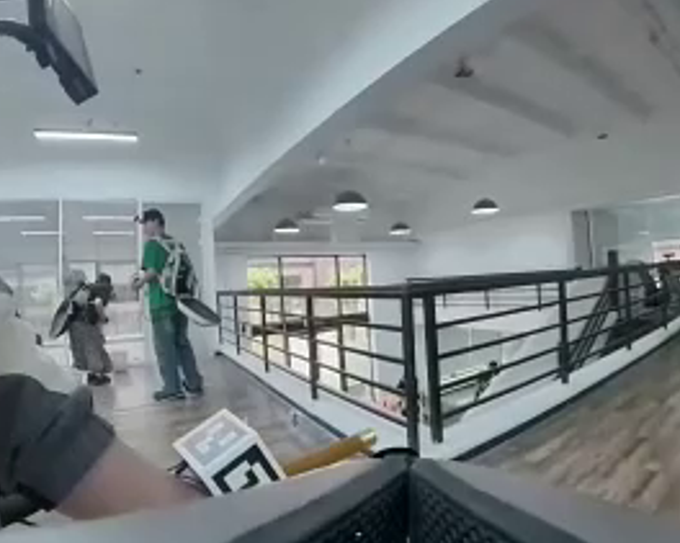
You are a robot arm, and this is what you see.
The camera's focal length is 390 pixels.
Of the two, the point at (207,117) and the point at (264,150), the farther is the point at (207,117).
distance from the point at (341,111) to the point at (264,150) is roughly 1.60 m
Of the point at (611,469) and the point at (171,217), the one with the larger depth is the point at (171,217).
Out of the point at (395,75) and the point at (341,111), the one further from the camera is the point at (341,111).
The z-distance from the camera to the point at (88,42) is 3.54 m.
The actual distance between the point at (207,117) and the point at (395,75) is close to 4.43 m.
